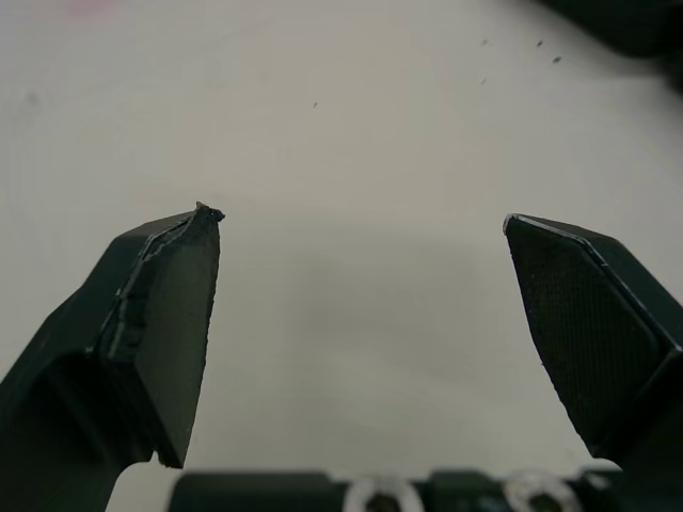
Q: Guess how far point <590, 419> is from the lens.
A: about 6.9 cm
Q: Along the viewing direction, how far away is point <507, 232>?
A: about 10.0 cm
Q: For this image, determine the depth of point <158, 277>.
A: about 6.3 cm
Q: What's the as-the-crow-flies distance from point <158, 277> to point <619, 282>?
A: about 7.1 cm
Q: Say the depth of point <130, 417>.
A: about 6.0 cm
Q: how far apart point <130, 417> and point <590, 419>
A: about 7.3 cm
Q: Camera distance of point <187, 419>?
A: about 7.1 cm
